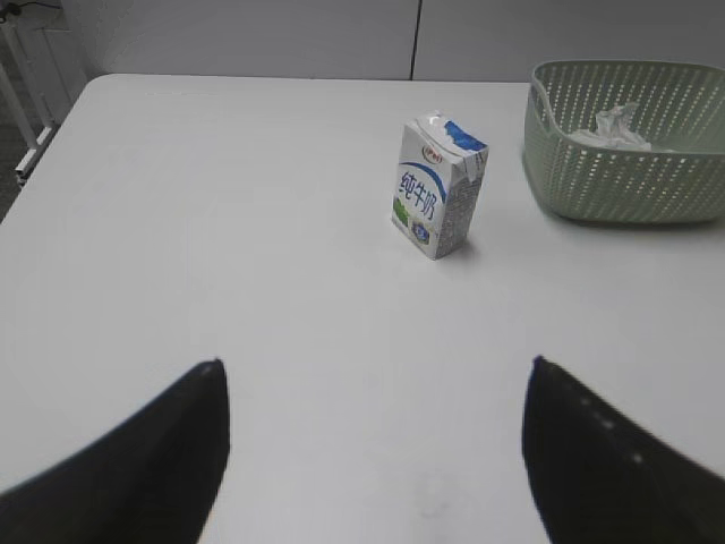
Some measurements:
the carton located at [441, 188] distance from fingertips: 33 cm
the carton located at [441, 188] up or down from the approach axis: down
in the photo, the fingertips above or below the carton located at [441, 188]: below
